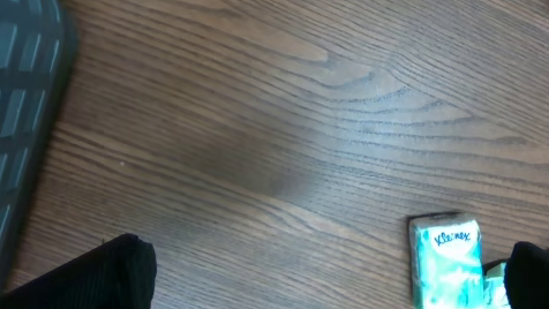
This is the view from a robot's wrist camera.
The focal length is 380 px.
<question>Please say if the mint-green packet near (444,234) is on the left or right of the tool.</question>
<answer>right</answer>
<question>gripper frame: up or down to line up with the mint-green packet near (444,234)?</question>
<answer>down</answer>
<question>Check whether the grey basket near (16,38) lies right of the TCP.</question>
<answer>no</answer>
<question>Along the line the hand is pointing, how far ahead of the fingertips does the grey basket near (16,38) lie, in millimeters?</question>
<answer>114 millimeters</answer>
